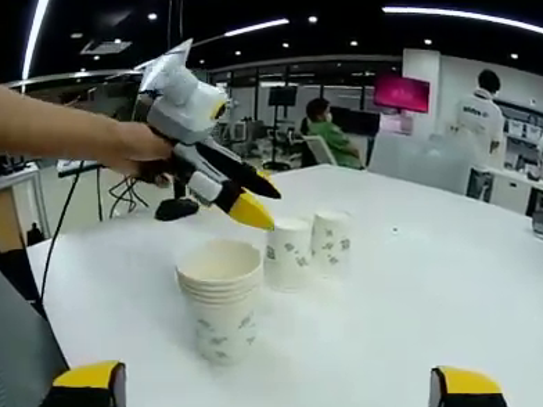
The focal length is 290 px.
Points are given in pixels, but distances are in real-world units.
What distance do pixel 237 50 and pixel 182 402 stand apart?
20.006 feet

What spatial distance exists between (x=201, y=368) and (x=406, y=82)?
10.486ft

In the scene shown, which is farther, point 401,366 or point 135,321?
point 135,321

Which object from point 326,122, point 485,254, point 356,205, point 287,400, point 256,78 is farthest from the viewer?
point 256,78

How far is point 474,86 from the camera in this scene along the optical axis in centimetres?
376.4

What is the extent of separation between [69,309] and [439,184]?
3.967 feet

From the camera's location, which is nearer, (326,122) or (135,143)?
(135,143)

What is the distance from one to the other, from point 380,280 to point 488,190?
2507 mm

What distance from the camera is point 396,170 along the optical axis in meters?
1.160

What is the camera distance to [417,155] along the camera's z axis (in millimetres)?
1111

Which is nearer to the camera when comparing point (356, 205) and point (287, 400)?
point (287, 400)

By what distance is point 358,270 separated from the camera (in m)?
0.427

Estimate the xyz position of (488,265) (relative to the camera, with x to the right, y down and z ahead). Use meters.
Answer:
(0.422, 0.110, 0.444)

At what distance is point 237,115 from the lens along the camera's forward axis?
5.617 m

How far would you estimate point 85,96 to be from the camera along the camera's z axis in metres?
4.827

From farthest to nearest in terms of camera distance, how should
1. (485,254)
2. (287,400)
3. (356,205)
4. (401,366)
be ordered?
(356,205), (485,254), (401,366), (287,400)

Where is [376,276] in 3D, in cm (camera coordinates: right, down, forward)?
(15.8, 10.8, 41.2)

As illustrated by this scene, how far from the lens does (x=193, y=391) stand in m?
0.210

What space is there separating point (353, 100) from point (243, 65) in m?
2.278

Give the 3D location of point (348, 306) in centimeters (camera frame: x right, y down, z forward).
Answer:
(9.6, 12.8, 33.9)

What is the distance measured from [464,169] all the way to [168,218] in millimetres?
1068

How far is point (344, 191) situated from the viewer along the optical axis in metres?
0.889

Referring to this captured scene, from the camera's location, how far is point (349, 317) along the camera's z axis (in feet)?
1.045
